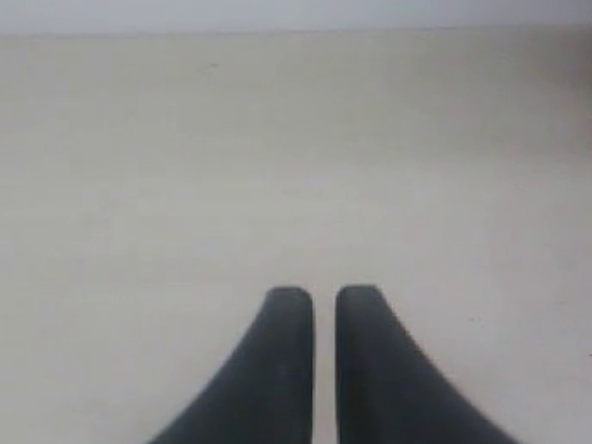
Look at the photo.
- Distance between the surface at (560, 332) and the surface at (318, 54) please
In cm, please. Format: JSON
- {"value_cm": 32.8}
- what is distance between the surface at (403, 180) and the surface at (25, 401)
In cm, please. Format: JSON
- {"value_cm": 24.2}
- Tell me the distance from the viewpoint to the surface at (354, 145). In cm, please. Format: JSON
- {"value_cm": 54.1}
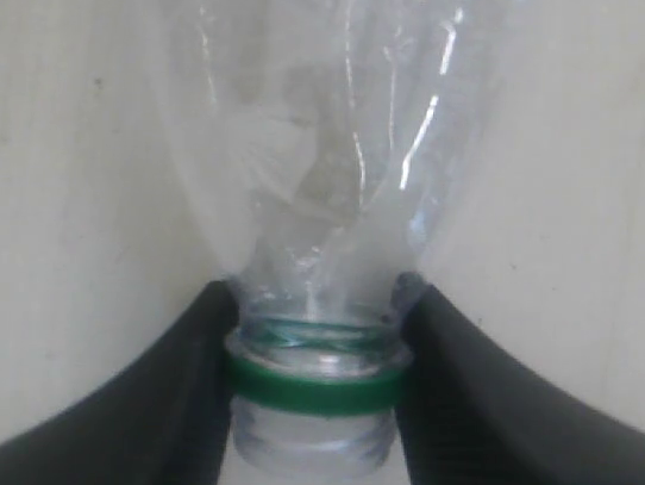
- Distance between the surface at (25, 470) and the surface at (82, 5) please
In cm, please. Format: JSON
- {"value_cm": 10.7}
- what is distance between the surface at (375, 257) and the surface at (189, 54)
In cm, please. Format: JSON
- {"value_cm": 6.4}
- Tell me the distance from the viewpoint to the surface at (329, 95). In cm, please. Format: JSON
- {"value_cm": 13.3}
